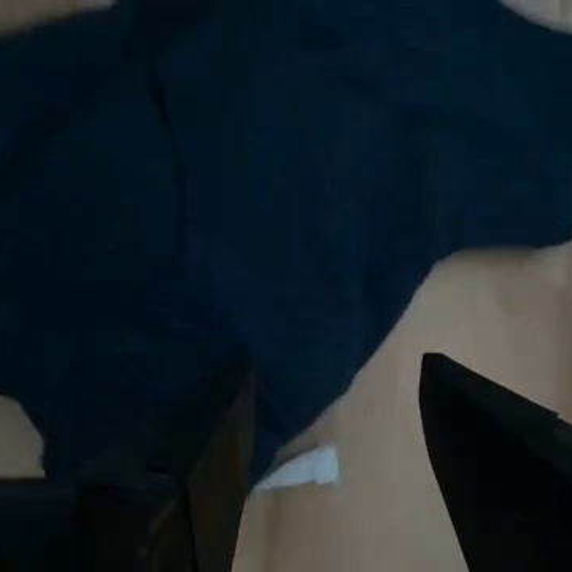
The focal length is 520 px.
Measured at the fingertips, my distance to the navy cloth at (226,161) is 0.116 meters.
